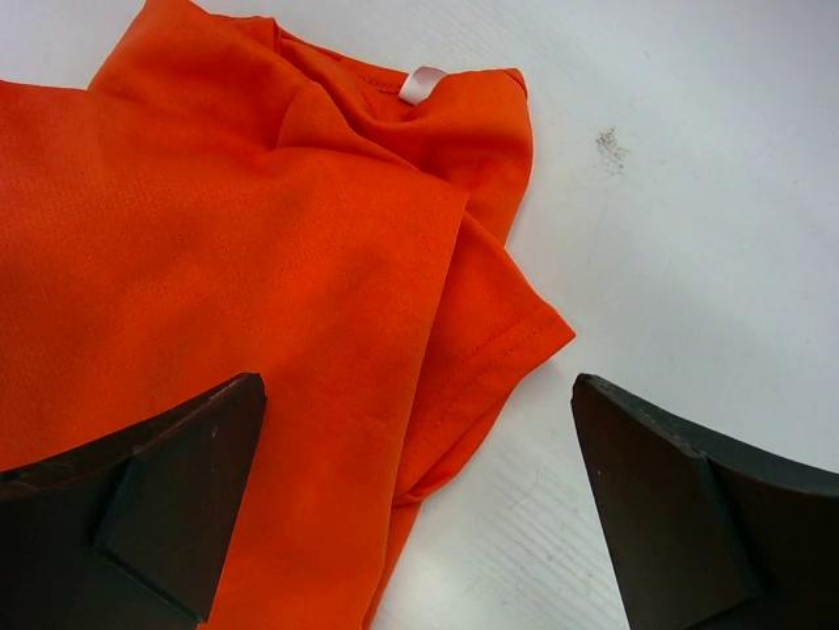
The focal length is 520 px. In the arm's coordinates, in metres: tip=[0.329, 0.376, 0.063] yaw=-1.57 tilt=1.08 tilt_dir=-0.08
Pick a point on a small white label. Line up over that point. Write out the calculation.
Small white label: pixel (424, 79)
Where the gripper would land: (408, 390)
Gap right in the picture ≈ 0.010 m
Gap up in the picture ≈ 0.131 m
Picture right, in the arm's axes = (cos(yaw), sin(yaw)) = (cos(-1.57), sin(-1.57)) = (0.001, -1.000)
Picture up, in the arm's axes = (-sin(yaw), cos(yaw)) = (1.000, 0.001)
Move = gap right × picture right + gap up × picture up = 0.010 × (0.001, -1.000) + 0.131 × (1.000, 0.001) = (0.131, -0.010) m
New position = tip + move = (0.329, 0.376) + (0.131, -0.010) = (0.460, 0.366) m
Length of the move = √(0.131² + (-0.010)²) = 0.131 m
Lined up before the move (within 0.02 m)? 0.131 ≥ 0.02, so no
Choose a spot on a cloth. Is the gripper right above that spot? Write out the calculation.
Cloth: pixel (237, 206)
Where the gripper would land: (408, 390)
Gap right in the picture ≈ -0.054 m
Gap up in the picture ≈ 0.054 m
Picture right, in the arm's axes = (cos(yaw), sin(yaw)) = (cos(-1.57), sin(-1.57)) = (0.001, -1.000)
Picture up, in the arm's axes = (-sin(yaw), cos(yaw)) = (1.000, 0.001)
Move = gap right × picture right + gap up × picture up = -0.054 × (0.001, -1.000) + 0.054 × (1.000, 0.001) = (0.054, 0.054) m
New position = tip + move = (0.329, 0.376) + (0.054, 0.054) = (0.383, 0.430) m
Length of the move = √(0.054² + 0.054²) = 0.076 m
Lined up (within 0.02 m)? 0.076 ≥ 0.02, so no
